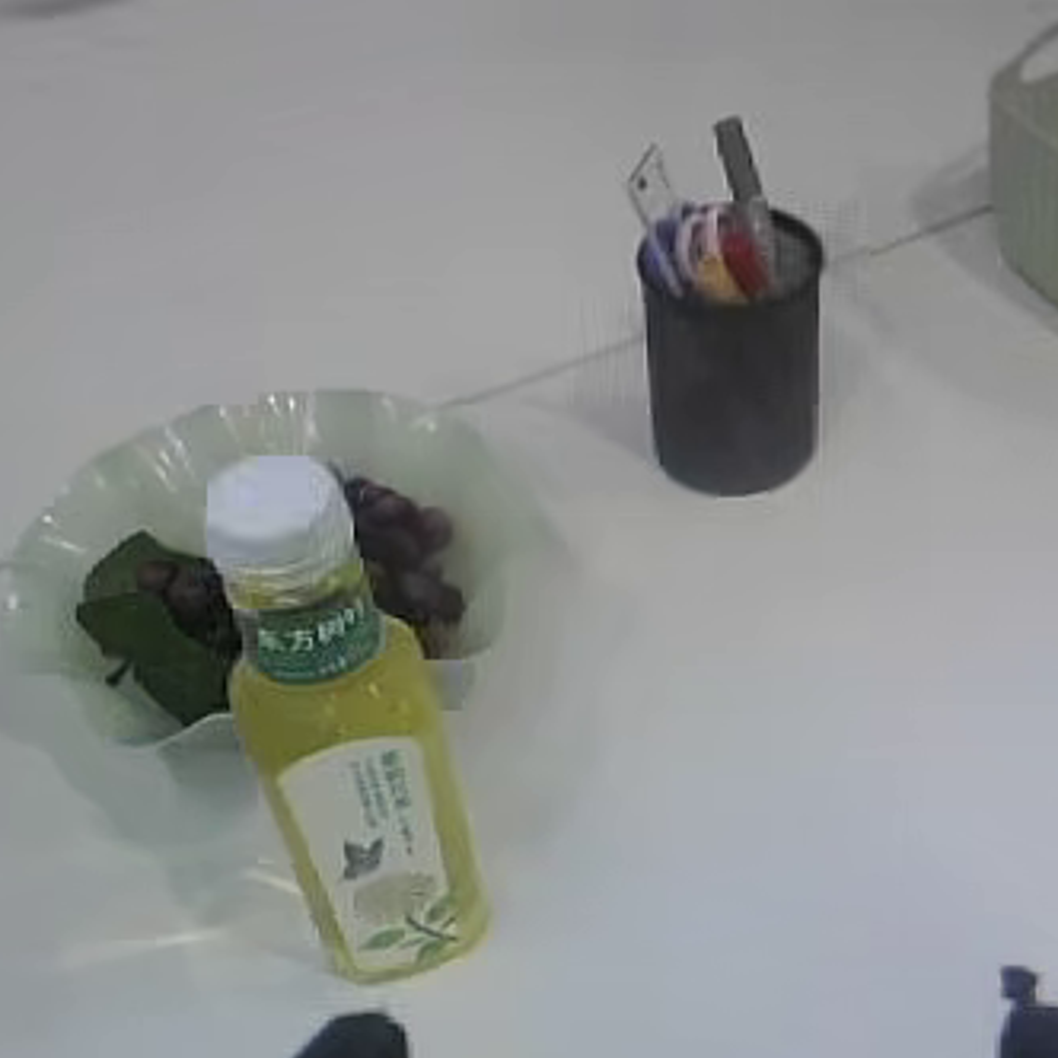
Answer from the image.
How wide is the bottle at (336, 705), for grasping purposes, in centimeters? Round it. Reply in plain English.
The physical width of the bottle at (336, 705) comes out to 6 cm.
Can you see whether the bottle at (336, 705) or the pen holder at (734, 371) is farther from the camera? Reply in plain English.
Checking the bottle at (336, 705) against the pen holder at (734, 371), the farther from the camera turns out to be the pen holder.
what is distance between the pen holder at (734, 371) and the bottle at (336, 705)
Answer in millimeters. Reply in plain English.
The distance of the pen holder at (734, 371) from the bottle at (336, 705) is about 296 mm.
